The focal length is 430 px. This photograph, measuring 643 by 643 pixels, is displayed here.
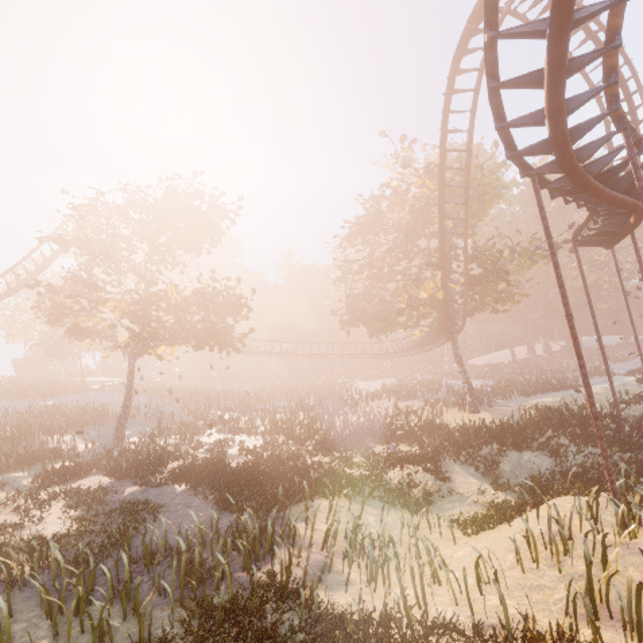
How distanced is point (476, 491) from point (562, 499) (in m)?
3.68

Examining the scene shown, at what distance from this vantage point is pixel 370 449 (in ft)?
76.3

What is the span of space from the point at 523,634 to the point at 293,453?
16.6m

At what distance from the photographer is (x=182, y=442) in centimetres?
2634

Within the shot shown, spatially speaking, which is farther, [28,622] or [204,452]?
[204,452]

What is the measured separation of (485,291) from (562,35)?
23.8m

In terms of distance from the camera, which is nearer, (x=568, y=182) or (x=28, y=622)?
(x=28, y=622)

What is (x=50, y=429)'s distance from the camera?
90.2ft

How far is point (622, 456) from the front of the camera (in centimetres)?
1748

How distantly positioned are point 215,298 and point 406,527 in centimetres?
1703

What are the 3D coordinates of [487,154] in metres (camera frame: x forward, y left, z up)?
(77.07, -28.26, 28.02)

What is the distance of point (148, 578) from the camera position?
950 cm

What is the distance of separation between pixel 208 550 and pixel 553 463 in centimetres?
1464

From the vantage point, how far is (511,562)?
9079mm

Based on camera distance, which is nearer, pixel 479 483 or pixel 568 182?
pixel 568 182

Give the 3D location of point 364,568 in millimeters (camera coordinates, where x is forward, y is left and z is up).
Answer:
(10709, -1119, -6473)

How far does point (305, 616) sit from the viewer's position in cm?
801

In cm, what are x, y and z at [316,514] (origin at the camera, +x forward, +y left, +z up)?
(1280, 18, -600)

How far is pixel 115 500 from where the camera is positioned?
1602 centimetres

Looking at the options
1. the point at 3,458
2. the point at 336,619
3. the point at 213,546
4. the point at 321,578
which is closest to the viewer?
the point at 336,619

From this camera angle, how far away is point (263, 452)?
21.4 metres

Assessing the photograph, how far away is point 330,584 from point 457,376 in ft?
171

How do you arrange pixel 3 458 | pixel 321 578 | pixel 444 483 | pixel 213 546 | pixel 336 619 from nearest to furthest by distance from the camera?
1. pixel 336 619
2. pixel 321 578
3. pixel 213 546
4. pixel 444 483
5. pixel 3 458
